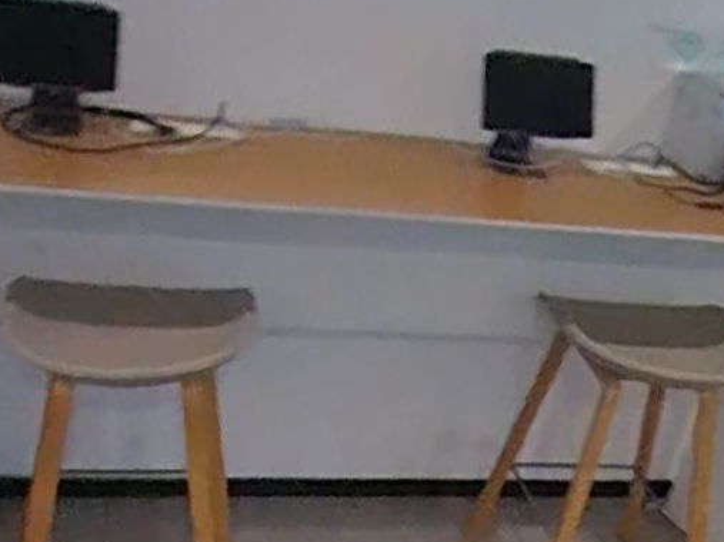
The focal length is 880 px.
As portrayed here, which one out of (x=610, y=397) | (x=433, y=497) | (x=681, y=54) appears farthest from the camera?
(x=433, y=497)

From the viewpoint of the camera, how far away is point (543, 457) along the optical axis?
7.111ft

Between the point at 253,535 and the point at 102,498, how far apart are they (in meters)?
0.389

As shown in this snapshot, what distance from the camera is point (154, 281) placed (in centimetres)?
179.8

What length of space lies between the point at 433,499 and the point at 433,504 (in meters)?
0.024

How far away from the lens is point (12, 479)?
197.9cm

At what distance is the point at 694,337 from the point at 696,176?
387 millimetres

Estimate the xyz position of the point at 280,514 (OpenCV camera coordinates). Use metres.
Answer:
(-0.206, 0.616, 2.219)

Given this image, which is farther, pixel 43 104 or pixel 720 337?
pixel 720 337

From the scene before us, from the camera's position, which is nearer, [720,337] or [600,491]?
[720,337]

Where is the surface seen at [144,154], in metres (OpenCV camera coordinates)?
(-0.415, -0.222, 1.688)

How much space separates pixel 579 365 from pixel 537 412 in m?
0.243

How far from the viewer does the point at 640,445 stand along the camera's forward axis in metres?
2.242

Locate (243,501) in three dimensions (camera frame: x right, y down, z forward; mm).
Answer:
(-298, 581, 2210)

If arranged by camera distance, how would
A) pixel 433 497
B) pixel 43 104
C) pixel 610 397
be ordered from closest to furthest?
pixel 43 104 < pixel 610 397 < pixel 433 497

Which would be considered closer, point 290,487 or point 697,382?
point 697,382

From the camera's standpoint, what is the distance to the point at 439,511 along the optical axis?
2.289 metres

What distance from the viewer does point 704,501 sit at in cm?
207.4

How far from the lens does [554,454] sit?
212.4 centimetres

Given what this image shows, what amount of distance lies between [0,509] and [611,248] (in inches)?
58.49

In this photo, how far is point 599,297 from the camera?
2.003m

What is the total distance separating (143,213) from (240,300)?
26.2cm

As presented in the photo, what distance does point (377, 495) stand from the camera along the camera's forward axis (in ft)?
7.577
